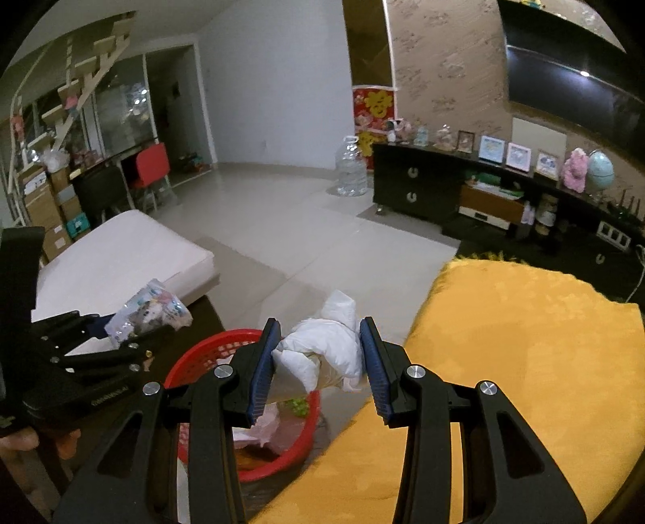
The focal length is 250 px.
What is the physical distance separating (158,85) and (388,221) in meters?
5.228

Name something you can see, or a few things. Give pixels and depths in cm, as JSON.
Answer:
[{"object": "crumpled white tissue wad", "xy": [327, 347], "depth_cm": 9.8}, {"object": "pack", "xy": [150, 307], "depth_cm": 17.3}]

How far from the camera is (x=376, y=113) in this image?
1.481 meters

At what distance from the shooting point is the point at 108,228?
68.2cm

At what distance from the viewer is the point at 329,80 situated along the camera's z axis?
1.571m

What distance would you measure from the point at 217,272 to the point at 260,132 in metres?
2.418

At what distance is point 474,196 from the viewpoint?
1.044 m

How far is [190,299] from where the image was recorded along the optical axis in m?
0.474

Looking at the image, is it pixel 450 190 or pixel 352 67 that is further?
pixel 352 67

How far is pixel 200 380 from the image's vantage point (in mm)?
69

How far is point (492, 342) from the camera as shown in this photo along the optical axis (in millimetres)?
271

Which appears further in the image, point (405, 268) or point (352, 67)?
point (352, 67)

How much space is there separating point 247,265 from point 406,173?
36.89 inches

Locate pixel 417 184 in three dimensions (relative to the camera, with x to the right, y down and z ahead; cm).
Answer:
(50.8, -41.7, 118.2)

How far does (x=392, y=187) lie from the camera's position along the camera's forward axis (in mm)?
1283

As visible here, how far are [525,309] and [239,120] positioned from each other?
10.203 feet

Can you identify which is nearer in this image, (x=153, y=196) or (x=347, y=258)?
(x=347, y=258)

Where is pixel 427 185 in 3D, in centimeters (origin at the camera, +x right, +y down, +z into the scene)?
(54.9, -40.6, 114.9)
